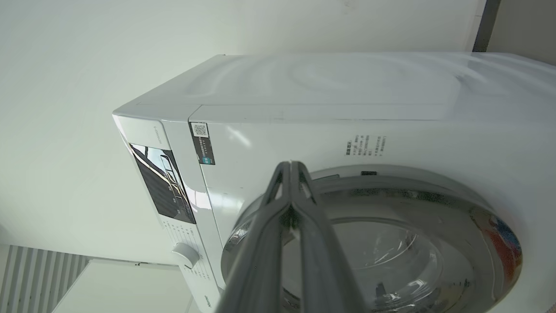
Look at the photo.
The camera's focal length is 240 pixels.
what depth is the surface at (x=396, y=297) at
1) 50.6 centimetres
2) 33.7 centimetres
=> 1) 50.6 centimetres
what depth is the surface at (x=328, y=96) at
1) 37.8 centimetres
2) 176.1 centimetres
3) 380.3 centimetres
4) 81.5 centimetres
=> 1) 37.8 centimetres
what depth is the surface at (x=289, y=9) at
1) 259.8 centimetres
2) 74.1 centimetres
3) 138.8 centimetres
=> 2) 74.1 centimetres
